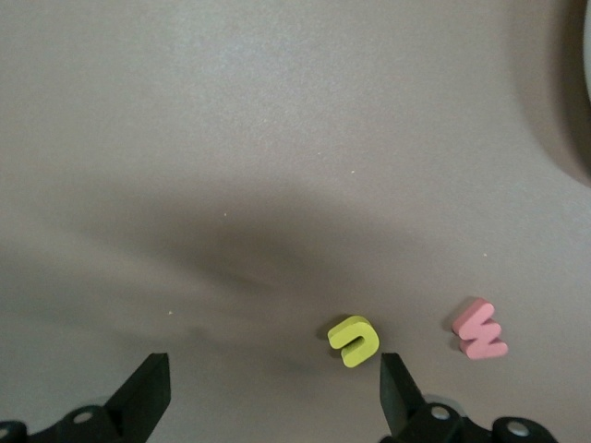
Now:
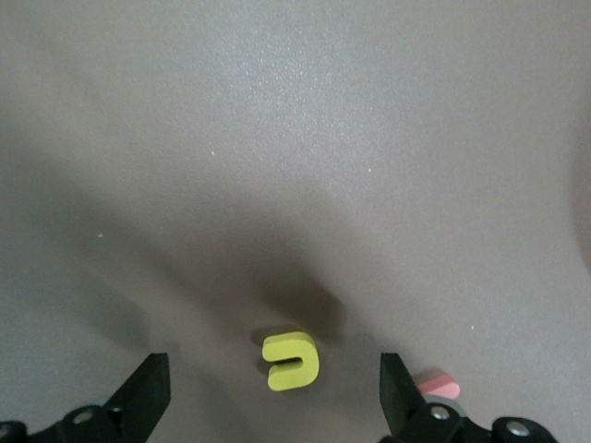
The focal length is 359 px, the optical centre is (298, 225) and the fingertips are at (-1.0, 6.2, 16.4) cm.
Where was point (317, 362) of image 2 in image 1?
[375, 334]
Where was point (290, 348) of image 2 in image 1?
[350, 332]
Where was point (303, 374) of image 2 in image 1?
[368, 347]
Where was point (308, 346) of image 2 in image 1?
[363, 325]
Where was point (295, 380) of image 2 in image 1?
[364, 354]
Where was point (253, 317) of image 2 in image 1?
[312, 320]
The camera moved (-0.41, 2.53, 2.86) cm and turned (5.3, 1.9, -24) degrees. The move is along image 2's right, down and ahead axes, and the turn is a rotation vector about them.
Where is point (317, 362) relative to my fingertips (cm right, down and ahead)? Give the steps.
Match in image 1: (375, 334)
Lens distortion: small
Corrected for the turn = (375, 334) rotated by (-5.3, -1.9, 24) degrees = (306, 390)
Shift in y = 390 - 362 = 28 px
Pixels from centre = 390 - 225 = 165 px
Depth = (focal length * move down - pixels from centre * move ahead) / shift = (359 * 2.53 - 165 * 2.86) / 28 = (908.27 - 471.9) / 28 = 436.37 / 28 = 15.6 cm
Right of the camera = (x - centre x) * depth / focal length = (317 - 298) * 15.6 / 359 = 0.8 cm
Down from the camera = (y - centre y) * depth / focal length = (362 - 225) * 15.6 / 359 = 6.0 cm
From the fingertips = (right, down, depth) - fingertips = (0.8, 6.0, 15.6) - (-1.0, 6.2, 16.4) = (1.8, -0.2, -0.8) cm
If I closed now, would that point be between the fingertips? yes
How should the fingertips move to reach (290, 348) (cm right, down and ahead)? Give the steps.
Match in image 1: (350, 332)
Lens distortion: small
Corrected for the turn = (350, 332) rotated by (-5.3, -1.9, 24) degrees = (283, 378)
Shift in y = 378 - 348 = 30 px
Pixels from centre = 378 - 225 = 153 px
Depth = (focal length * move down - pixels from centre * move ahead) / shift = (359 * 2.53 - 153 * 2.86) / 30 = (908.27 - 437.58) / 30 = 470.69 / 30 = 15.7 cm
Right of the camera = (x - centre x) * depth / focal length = (290 - 298) * 15.7 / 359 = -0.3 cm
Down from the camera = (y - centre y) * depth / focal length = (348 - 225) * 15.7 / 359 = 5.4 cm
From the fingertips = (right, down, depth) - fingertips = (-0.3, 5.4, 15.7) - (-1.0, 6.2, 16.4) = (0.7, -0.8, -0.7) cm
If I closed now, would that point be between the fingertips? yes
